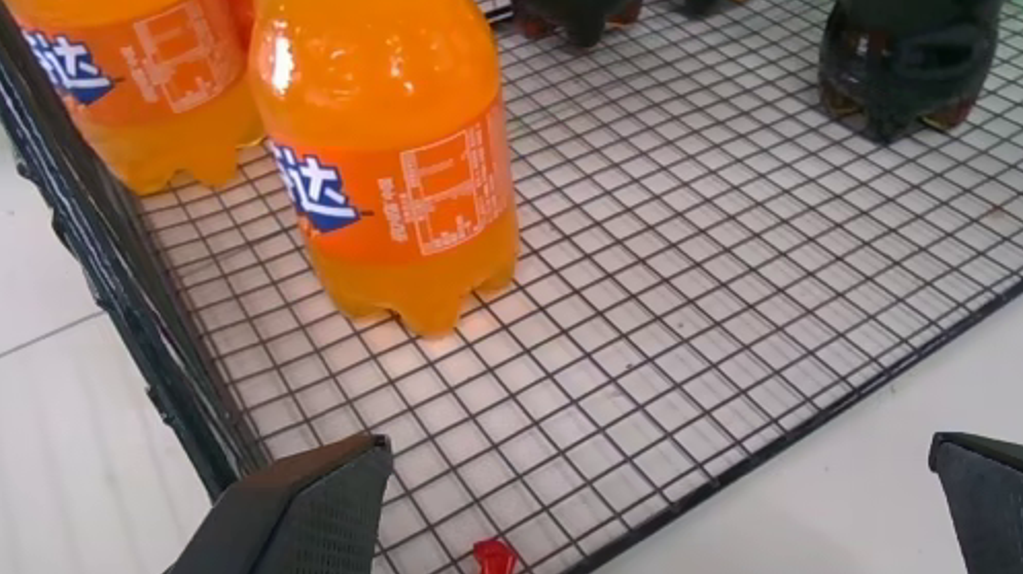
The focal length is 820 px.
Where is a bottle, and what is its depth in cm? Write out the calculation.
Pixel: (375, 83)
Opposite edges: (265, 119), (497, 75)
Size in pixels = sqrt((497 - 265)**2 + (119 - 75)**2) = 236 px
Real size ~ 5.7 cm
Distance from the camera = focal length * real size / size in pixels = 820 * 5.7 / 236 = 19.8 cm
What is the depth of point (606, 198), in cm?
28.2
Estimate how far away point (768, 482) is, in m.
0.203
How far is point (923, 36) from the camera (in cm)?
26.7
